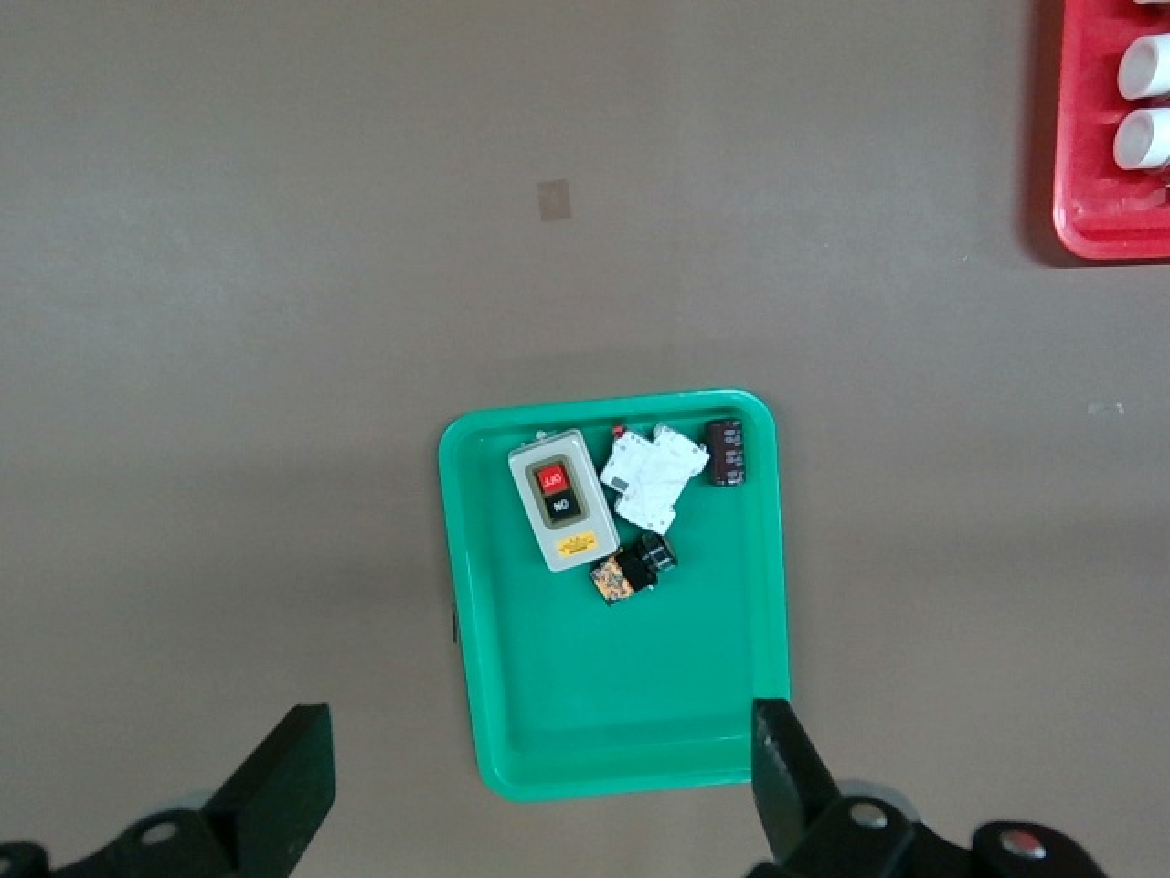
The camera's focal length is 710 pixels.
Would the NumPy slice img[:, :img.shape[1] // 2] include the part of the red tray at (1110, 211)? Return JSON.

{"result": "no"}

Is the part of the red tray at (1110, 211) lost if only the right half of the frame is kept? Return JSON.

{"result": "no"}

